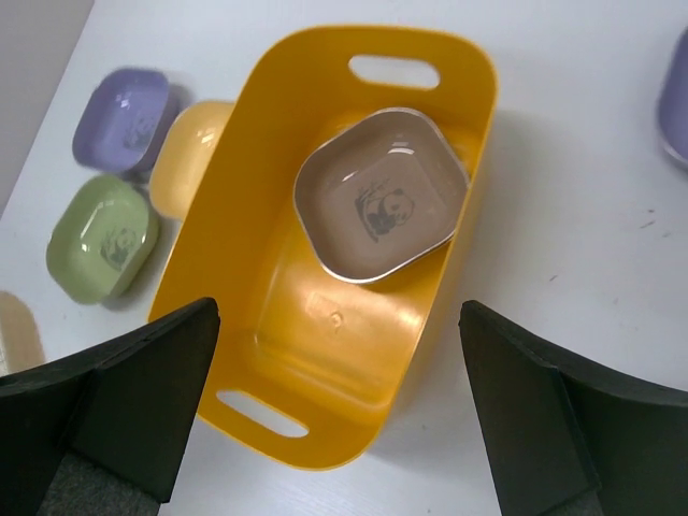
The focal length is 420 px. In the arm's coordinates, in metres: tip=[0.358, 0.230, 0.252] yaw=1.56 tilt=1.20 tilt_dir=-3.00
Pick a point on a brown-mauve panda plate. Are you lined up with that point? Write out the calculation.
Brown-mauve panda plate: pixel (381, 195)
Spot straight below the gripper: (418, 342)
Gap right in the image ≈ -0.049 m
Gap up in the image ≈ 0.142 m
Image right, in the arm's axes = (cos(yaw), sin(yaw)) = (cos(1.56), sin(1.56)) = (0.011, 1.000)
Image up, in the arm's axes = (-sin(yaw), cos(yaw)) = (-1.000, 0.011)
Move = gap right × image right + gap up × image up = -0.049 × (0.011, 1.000) + 0.142 × (-1.000, 0.011) = (-0.143, -0.047) m
Target = tip + move = (0.358, 0.230) + (-0.143, -0.047) = (0.215, 0.183) m
Length of the move = √((-0.143)² + (-0.047)²) = 0.151 m
Lined up (within 0.02 m)? 0.151 ≥ 0.02, so no
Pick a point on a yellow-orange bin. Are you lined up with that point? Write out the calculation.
Yellow-orange bin: pixel (269, 118)
Spot straight below the gripper: (418, 342)
Gap right in the image ≈ -0.132 m
Gap up in the image ≈ 0.204 m
Image right, in the arm's axes = (cos(yaw), sin(yaw)) = (cos(1.56), sin(1.56)) = (0.011, 1.000)
Image up, in the arm's axes = (-sin(yaw), cos(yaw)) = (-1.000, 0.011)
Move = gap right × image right + gap up × image up = -0.132 × (0.011, 1.000) + 0.204 × (-1.000, 0.011) = (-0.205, -0.130) m
Target = tip + move = (0.358, 0.230) + (-0.205, -0.130) = (0.153, 0.100) m
Length of the move = √((-0.205)² + (-0.130)²) = 0.243 m
Lined up (within 0.02 m)? 0.243 ≥ 0.02, so no
